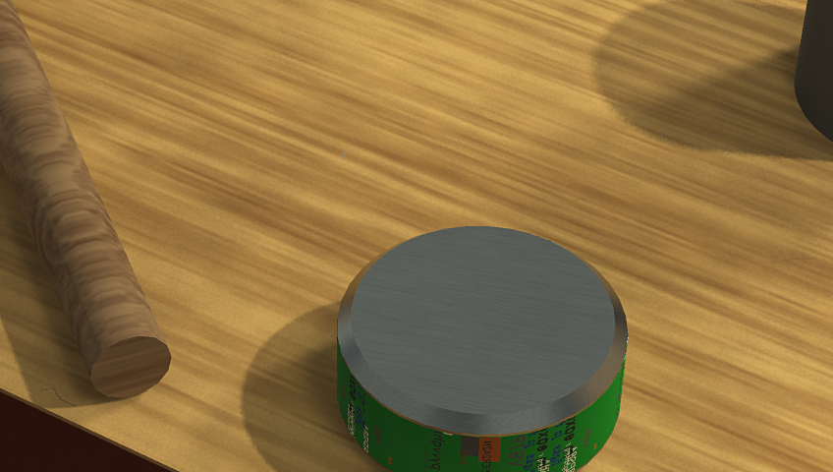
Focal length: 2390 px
Compute the depth of the can at (480,354) in camera coordinates. I need it in meters. A rough figure will do. Reply in plain English.
Answer:
The distance from the camera to the can at (480,354) is 0.68 m.
Give me the depth of the spot at (632,168). I need it in meters. A rough figure will do. Reply in plain English.
Answer:
The spot at (632,168) is at a depth of 0.79 m.
how far away is the spot at (337,104) from the camera in this shot
I need it in meters. A rough figure will do. Reply in plain English.
Answer:
The depth of the spot at (337,104) is 0.82 m.
